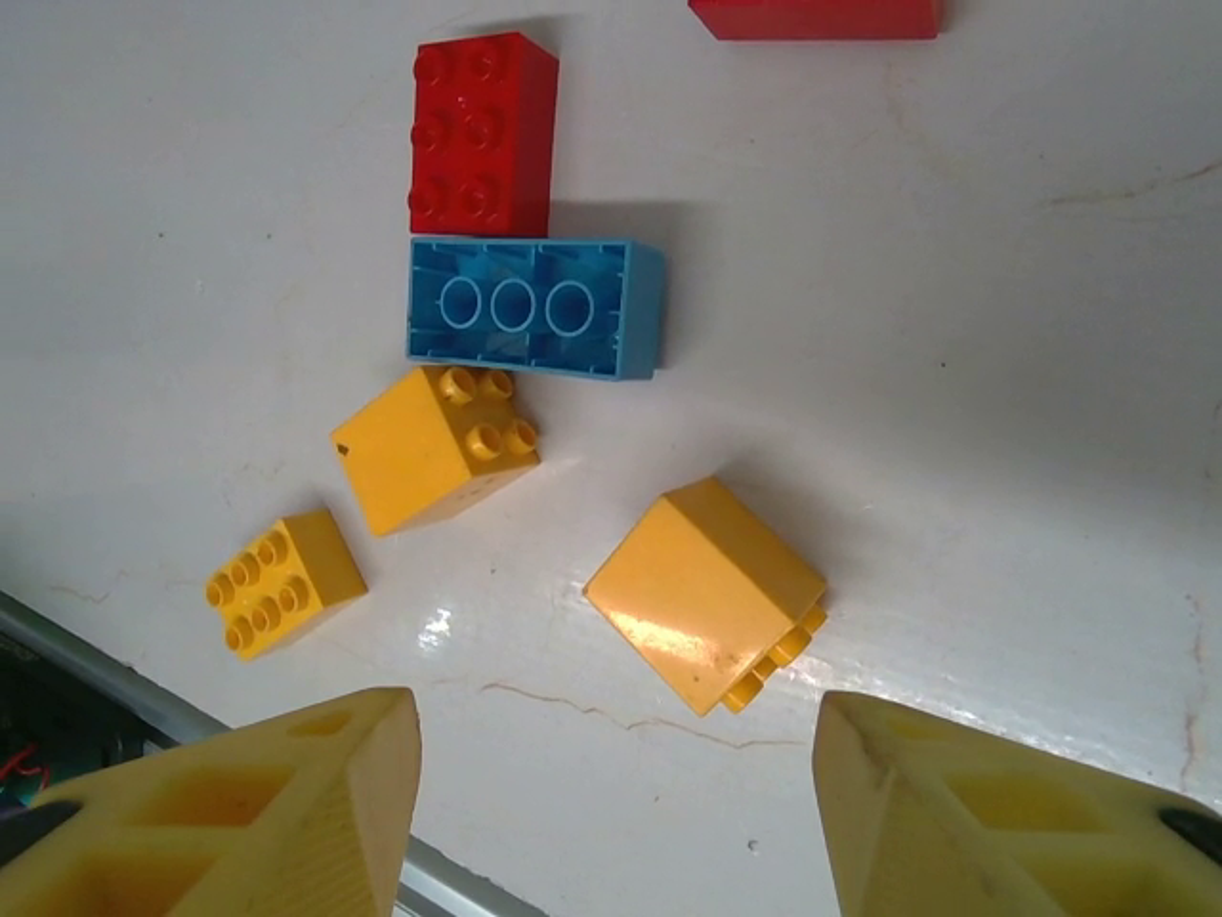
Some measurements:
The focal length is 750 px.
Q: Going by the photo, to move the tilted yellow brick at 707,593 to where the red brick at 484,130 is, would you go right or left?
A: Left
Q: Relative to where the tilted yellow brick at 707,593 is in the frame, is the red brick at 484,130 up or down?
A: Up
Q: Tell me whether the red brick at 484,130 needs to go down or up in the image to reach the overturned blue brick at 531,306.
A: Down
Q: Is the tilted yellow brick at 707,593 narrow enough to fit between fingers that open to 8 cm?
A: Yes
